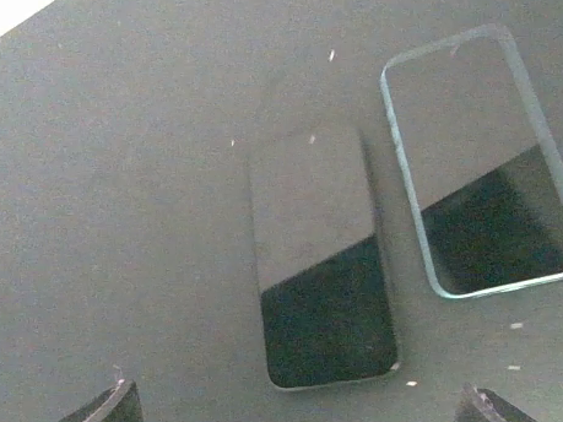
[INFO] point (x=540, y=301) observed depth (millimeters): 214
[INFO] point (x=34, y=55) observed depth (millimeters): 432
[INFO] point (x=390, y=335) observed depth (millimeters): 227
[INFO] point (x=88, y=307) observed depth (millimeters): 304
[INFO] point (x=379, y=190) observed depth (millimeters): 265
